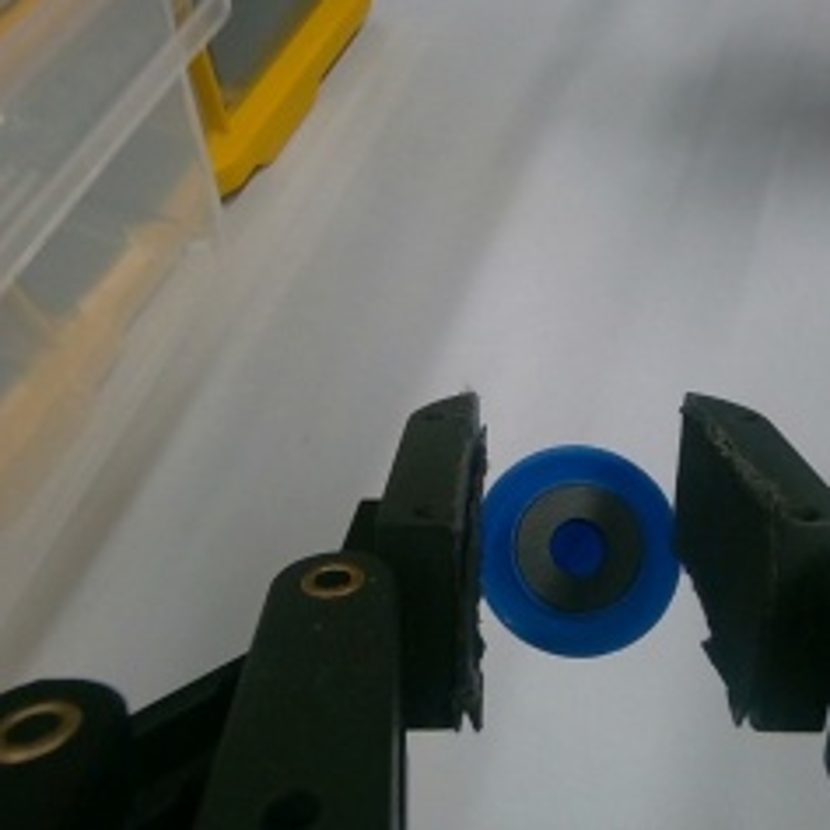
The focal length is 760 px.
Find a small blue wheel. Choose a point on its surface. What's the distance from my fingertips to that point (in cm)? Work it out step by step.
Where the fingertips would meet: pixel (579, 460), depth: about 11.4 cm
Small blue wheel: pixel (579, 523), depth: about 8.9 cm
Forward = object depth - fingertip depth = 8.9 - 11.4 = -2.5 cm
Right of the fingertips: about -0.2 cm
Down from the fingertips: about 0.6 cm
Distance = sqrt(forward^2 + right^2 + down^2) = sqrt((-2.5)^2 + (-0.2)^2 + 0.6^2) = 2.6 cm
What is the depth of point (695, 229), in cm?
35.6
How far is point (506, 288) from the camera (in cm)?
33.2
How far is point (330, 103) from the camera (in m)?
0.383
